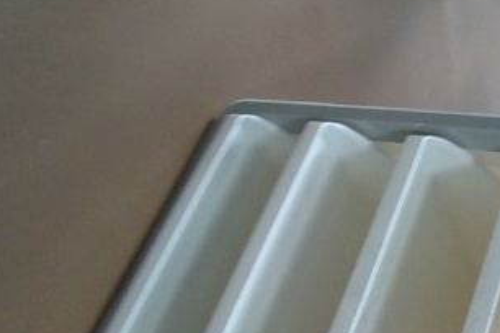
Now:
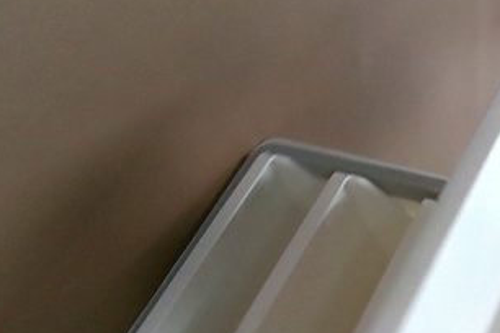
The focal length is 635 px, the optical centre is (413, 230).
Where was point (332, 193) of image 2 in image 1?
[308, 143]
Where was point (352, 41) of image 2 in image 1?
out of view
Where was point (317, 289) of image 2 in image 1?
[305, 246]
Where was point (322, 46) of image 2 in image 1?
[281, 0]
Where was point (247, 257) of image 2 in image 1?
[226, 223]
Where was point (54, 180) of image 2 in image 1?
out of view
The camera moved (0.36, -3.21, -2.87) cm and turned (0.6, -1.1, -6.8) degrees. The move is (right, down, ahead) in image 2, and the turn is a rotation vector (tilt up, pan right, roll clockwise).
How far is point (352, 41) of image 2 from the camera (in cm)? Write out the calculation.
In image 1: out of view, so can't triangulate
Depth: about 55.2 cm
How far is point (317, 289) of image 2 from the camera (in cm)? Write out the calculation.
In image 1: (305, 246)
Lens distortion: small
Corrected for the turn = (305, 246) rotated by (-0.6, 1.1, 6.8) degrees = (316, 240)
Parallax in y = 240 - 289 = -49 px
Pixels from centre = 240 - 230 = 10 px
Depth = (focal length * move down - pixels from centre * move ahead) / parallax = (635 * (-3.21) - 10 * (-2.87)) / (-49) = (-2038.35 - (-28.7)) / (-49) = -2009.65 / (-49) = 41.0 cm
